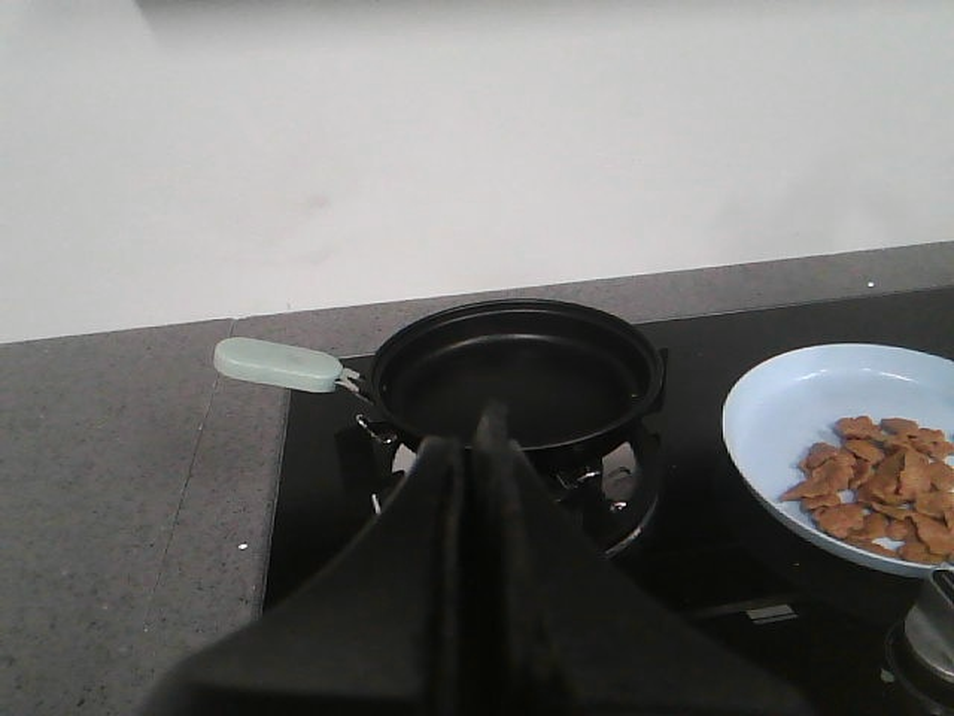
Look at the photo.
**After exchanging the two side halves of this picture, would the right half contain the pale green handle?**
Yes.

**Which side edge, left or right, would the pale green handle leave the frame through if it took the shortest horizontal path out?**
Left.

